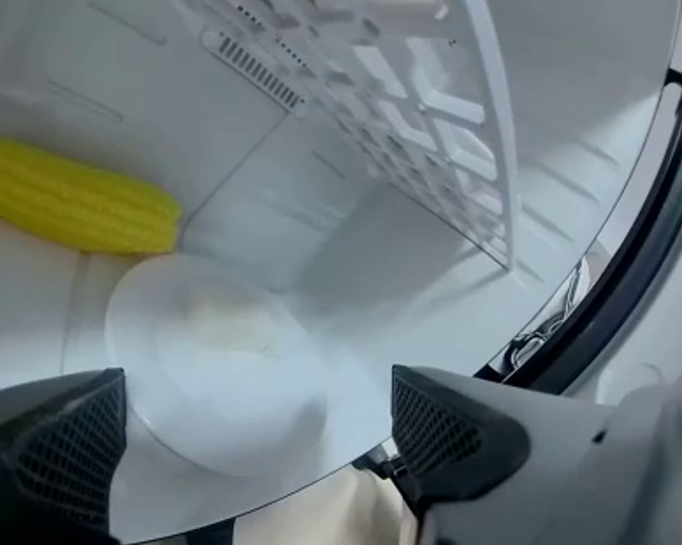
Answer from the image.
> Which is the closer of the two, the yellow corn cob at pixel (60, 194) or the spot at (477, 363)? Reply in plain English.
Going with the yellow corn cob at pixel (60, 194).
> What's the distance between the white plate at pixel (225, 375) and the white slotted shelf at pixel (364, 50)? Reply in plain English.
Just about 16.3 cm.
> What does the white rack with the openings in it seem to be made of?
White plastic
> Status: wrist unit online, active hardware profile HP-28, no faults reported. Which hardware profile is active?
The active hardware profile is HP-28.
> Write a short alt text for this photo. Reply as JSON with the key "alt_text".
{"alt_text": "A yellow corn cob beside a white plate inside a white compartment with a slotted rack"}
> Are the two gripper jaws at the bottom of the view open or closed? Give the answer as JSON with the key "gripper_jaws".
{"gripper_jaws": "open"}
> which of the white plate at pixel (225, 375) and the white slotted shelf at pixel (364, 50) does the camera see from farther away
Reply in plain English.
The white plate.
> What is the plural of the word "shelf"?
Shelves
